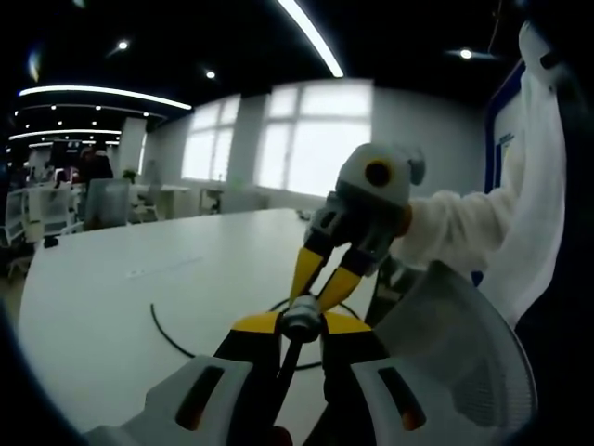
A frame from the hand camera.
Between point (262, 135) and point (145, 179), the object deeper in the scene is point (145, 179).
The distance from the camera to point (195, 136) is 3.37 m.
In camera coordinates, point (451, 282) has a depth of 0.22 m.
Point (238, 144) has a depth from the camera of 2.97 m.
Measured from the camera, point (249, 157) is 2.92 m away.
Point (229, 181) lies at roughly 3.14 m from the camera.
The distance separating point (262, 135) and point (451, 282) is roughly 3.07 m.
